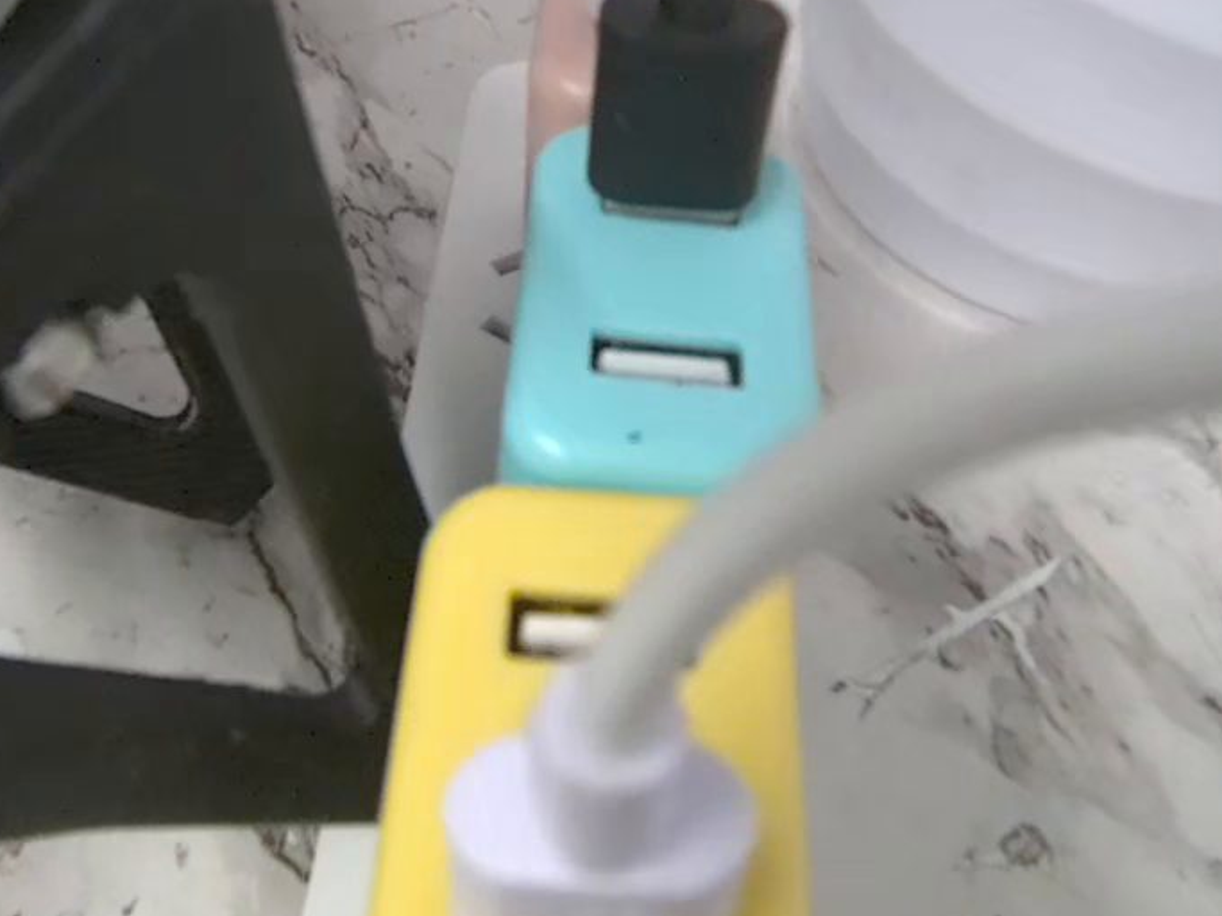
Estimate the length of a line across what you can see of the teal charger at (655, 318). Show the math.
Actual size ≈ 2.5 cm
Edge pixels: (520, 301), (813, 338)
Apparent size = sqrt((813 - 520)^2 + (338 - 301)^2) = 295 px
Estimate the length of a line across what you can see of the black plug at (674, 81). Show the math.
Actual size ≈ 1.5 cm
Edge pixels: (596, 66), (771, 101)
Apparent size = sqrt((771 - 596)^2 + (101 - 66)^2) = 178 px
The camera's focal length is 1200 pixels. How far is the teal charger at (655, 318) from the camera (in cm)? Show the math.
Distance from the camera = focal length * actual size / apparent size = 1200 * 2.5 / 295 = 10.2 cm
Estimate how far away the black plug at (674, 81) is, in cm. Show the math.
Distance from the camera = focal length * actual size / apparent size = 1200 * 1.5 / 178 = 10.1 cm
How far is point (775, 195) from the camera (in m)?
0.109
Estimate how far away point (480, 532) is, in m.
0.083
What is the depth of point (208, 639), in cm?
16.2
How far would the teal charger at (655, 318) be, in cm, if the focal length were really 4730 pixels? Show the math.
Distance from the camera = focal length * actual size / apparent size = 4730 * 2.5 / 295 = 40.1 cm
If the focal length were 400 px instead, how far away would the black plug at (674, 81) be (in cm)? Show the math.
Distance from the camera = focal length * actual size / apparent size = 400 * 1.5 / 178 = 3.4 cm
